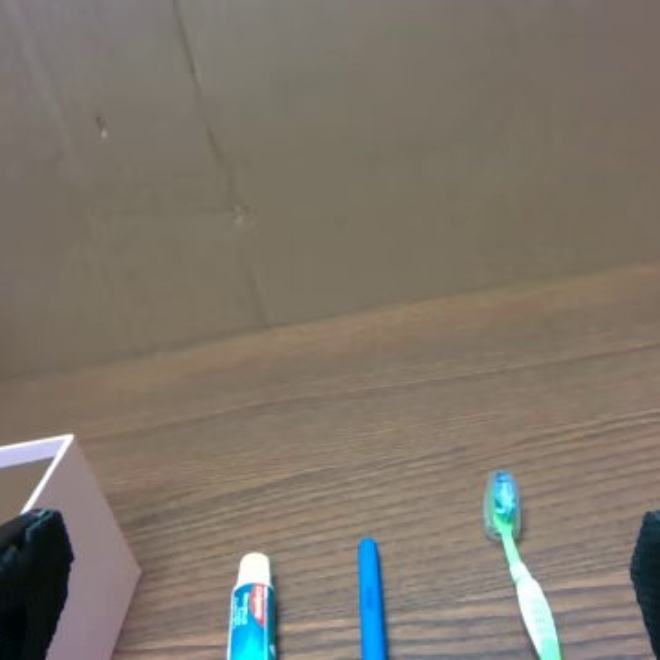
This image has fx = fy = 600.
1. If we cropped this photo down to only its left half, would the green toothbrush seen at column 501, row 503 still be in it? Return JSON.
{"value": "no"}
2. On which side should I place a label so it stays clear of the green toothbrush seen at column 501, row 503, left or right? Return JSON.
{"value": "left"}
3. Turning the photo 90 degrees so its left edge becomes the bottom, would the toothpaste tube seen at column 252, row 598 be above or below the gripper? Return JSON.
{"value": "below"}
